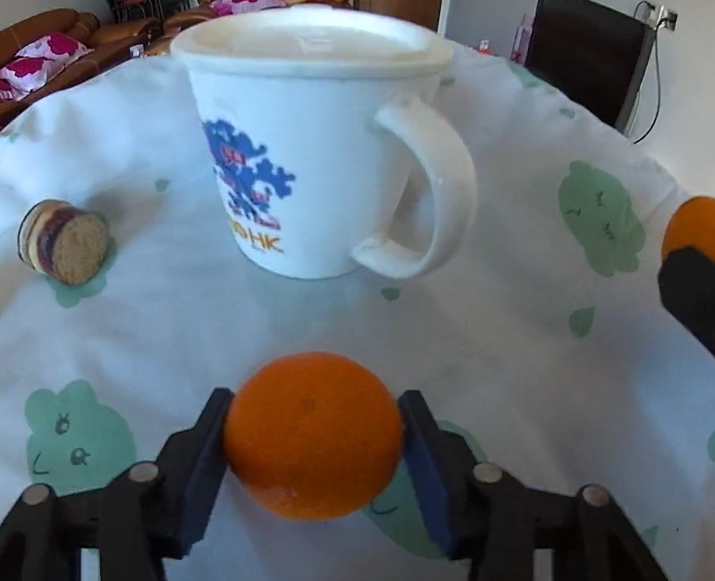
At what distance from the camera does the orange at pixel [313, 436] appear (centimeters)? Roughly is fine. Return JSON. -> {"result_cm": 8}
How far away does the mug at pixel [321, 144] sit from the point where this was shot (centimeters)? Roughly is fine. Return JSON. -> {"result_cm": 11}
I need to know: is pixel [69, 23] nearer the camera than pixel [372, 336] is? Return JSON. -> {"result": false}
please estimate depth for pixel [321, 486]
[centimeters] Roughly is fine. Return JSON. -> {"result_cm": 8}
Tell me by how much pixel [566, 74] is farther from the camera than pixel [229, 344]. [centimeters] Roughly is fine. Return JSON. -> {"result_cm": 104}
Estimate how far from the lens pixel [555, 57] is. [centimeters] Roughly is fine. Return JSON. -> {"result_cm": 121}
